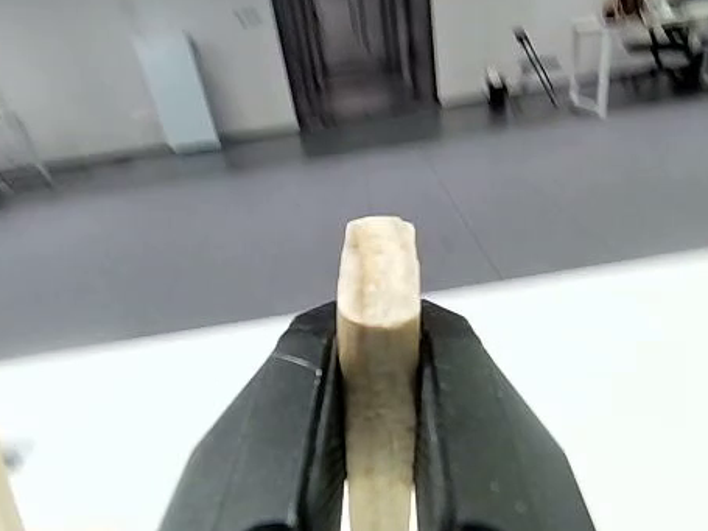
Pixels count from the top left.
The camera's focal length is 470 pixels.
Query: The spot at pixel column 321, row 357 and the spot at pixel column 5, row 494: which of them is farther from the lens? Tell me briefly.
Result: Probably the spot at pixel column 5, row 494.
Query: In this picture, how far from the camera is the leg at column 378, row 348? Tell me briefly.
Result: It's roughly 7.3 centimetres from the lens.
Query: What's the distance from my viewpoint to the spot at pixel column 360, row 296? Tell me briefly.
Result: Roughly 7.7 centimetres from the viewpoint.
Query: What depth does the camera see the spot at pixel column 495, row 429 at? Tell me briefly.
Result: Depth: 6.1 centimetres.
Query: Depth estimate for the spot at pixel column 285, row 414, please. Tell me briefly.
Result: It's about 6.5 centimetres away.
Query: How far does the spot at pixel column 537, row 435 lie from the point of view of this shot? Tell me briefly.
Result: Close to 6.1 centimetres.
Query: How far is the leg at column 378, row 348 to the spot at pixel column 495, row 429? Tell me briefly.
Result: Roughly 2.1 centimetres.
